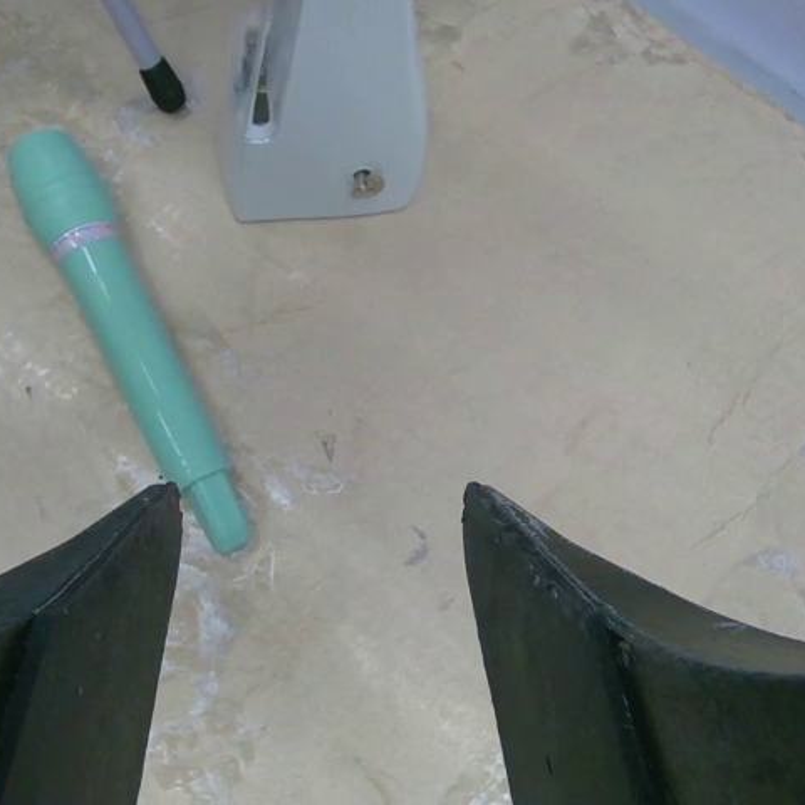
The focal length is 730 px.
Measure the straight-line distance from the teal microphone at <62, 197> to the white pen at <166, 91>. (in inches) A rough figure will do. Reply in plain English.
Straight line: 4 inches.
